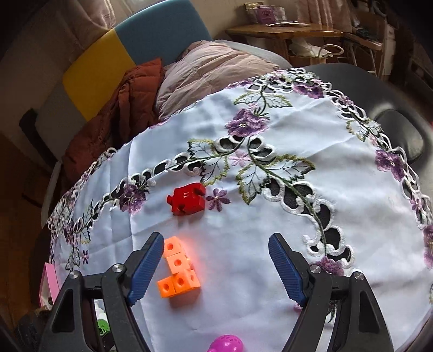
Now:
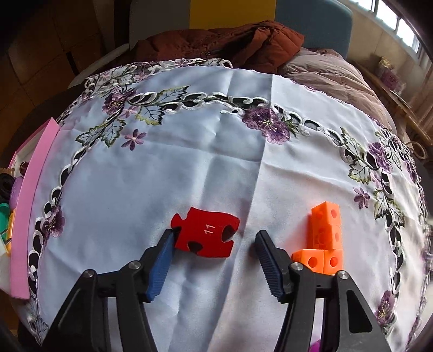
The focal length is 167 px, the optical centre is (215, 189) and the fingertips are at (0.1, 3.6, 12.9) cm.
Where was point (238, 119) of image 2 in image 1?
[118, 209]
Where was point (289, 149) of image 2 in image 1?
[146, 209]
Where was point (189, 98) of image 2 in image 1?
[95, 211]
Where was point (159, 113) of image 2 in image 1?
[87, 233]
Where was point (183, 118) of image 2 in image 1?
[97, 229]
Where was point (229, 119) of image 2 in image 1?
[114, 213]
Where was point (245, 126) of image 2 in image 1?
[121, 212]
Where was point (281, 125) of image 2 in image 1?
[138, 193]
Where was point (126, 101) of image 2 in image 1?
[73, 231]
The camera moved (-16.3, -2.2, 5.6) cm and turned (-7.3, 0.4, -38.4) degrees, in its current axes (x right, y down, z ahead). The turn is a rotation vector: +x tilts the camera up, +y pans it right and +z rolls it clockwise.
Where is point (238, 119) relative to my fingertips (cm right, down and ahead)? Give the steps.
Same point in image 1: (118, 209)
Lens distortion: too large to triangulate
Depth ~ 17.6 cm
Right of the camera ~ 2.7 cm
Down from the camera ~ -7.9 cm
From the fingertips = (right, down, depth) - fingertips = (2.7, -7.9, 17.6) - (0.1, 3.6, 12.9) = (2.6, -11.5, 4.7) cm
Between the fingers? no
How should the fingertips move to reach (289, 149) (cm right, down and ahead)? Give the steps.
Same point in image 1: (146, 209)
Lens distortion: too large to triangulate
Depth ~ 15.9 cm
Right of the camera ~ 7.8 cm
Down from the camera ~ -4.2 cm
From the fingertips = (right, down, depth) - fingertips = (7.8, -4.2, 15.9) - (0.1, 3.6, 12.9) = (7.7, -7.8, 3.0) cm
Between the fingers? no
